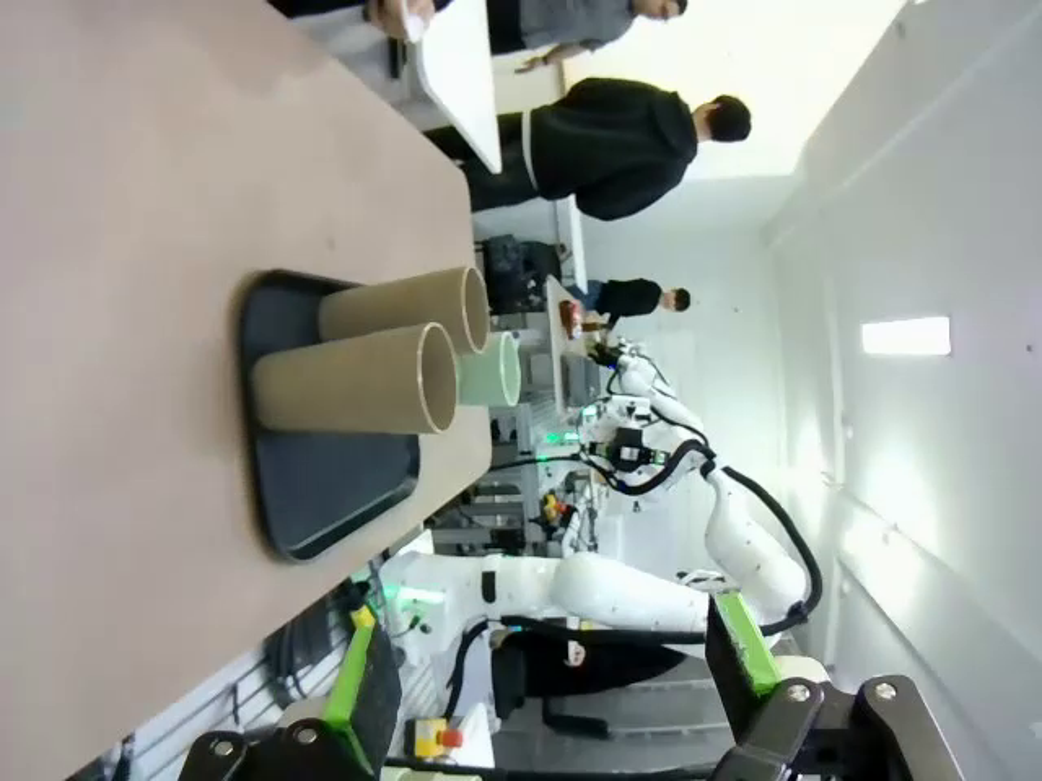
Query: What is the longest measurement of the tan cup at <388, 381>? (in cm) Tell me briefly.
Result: around 16.7 centimetres
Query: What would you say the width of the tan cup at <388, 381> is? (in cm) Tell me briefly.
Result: Around 7.1 centimetres, I'd say.
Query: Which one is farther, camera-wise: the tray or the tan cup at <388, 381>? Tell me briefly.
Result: The tray, it's more distant.
